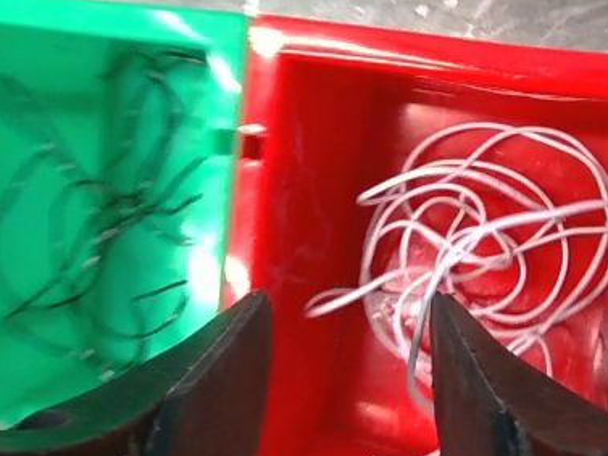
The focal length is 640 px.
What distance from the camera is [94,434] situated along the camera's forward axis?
0.068 m

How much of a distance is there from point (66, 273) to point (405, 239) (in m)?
0.147

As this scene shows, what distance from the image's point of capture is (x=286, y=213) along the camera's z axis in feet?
0.609

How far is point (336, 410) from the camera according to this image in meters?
0.253

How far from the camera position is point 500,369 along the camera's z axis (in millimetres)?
93

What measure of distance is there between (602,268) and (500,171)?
0.048m

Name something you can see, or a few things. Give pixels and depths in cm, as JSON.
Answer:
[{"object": "red bin", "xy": [312, 150], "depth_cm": 19.0}]

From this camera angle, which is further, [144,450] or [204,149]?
[204,149]

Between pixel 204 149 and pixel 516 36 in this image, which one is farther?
pixel 204 149

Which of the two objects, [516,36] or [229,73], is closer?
[229,73]

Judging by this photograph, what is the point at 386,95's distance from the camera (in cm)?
23.0

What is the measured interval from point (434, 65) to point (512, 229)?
0.089m

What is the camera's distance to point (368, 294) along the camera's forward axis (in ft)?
0.788

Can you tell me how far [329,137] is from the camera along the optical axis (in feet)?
0.654

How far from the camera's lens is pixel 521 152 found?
21.6 cm

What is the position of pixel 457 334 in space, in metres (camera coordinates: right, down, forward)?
(0.027, 0.019, 0.110)

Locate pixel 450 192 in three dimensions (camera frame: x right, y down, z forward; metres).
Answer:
(0.053, -0.013, 0.225)

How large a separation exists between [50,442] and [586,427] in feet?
0.186
